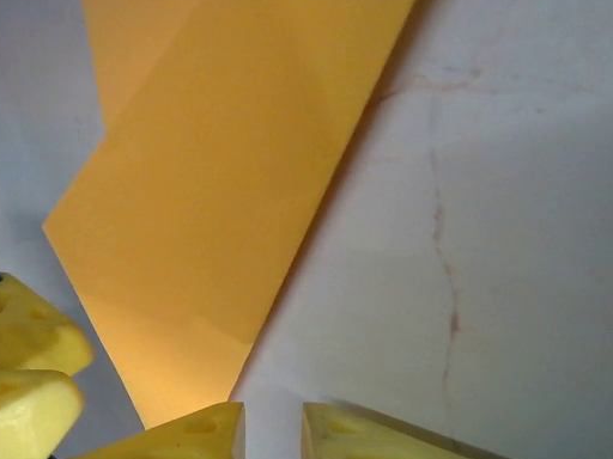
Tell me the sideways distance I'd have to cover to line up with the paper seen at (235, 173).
left 0.8 cm
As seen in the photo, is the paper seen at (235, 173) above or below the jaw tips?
above
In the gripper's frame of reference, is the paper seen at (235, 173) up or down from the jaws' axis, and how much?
up 4.5 cm
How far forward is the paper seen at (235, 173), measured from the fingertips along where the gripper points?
2.1 cm
